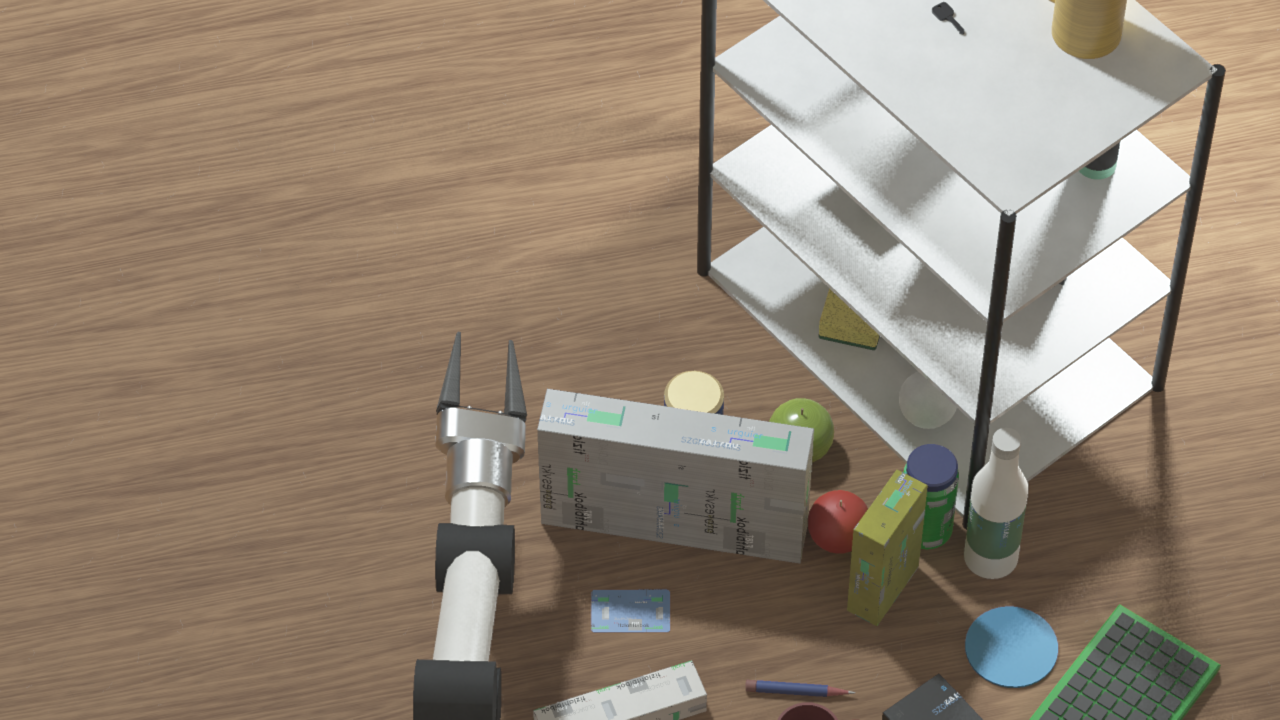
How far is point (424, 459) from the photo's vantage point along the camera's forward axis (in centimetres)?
434.2

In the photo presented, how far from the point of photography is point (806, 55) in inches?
164.87

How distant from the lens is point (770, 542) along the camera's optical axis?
4.237 m

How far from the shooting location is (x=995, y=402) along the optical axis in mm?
4151

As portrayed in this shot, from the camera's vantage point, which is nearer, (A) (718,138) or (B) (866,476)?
(B) (866,476)

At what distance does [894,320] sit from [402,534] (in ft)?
1.956

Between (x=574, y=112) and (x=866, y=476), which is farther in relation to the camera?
(x=574, y=112)

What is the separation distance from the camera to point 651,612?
166.34 inches

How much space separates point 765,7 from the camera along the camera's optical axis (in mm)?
4724

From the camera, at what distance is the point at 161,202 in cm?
455.3

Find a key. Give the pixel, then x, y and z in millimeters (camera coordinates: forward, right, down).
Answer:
[946, 14], at (3972, 316, -356)

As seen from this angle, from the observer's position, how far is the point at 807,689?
4156 mm

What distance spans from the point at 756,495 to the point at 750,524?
0.196 ft

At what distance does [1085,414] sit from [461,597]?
831 mm

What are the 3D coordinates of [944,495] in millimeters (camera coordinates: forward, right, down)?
(4182, 330, 147)

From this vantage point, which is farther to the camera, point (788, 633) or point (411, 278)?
point (411, 278)

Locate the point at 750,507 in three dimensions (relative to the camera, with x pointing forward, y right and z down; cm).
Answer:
(418.7, 12.0, 16.0)

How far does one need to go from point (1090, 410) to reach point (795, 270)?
385 mm
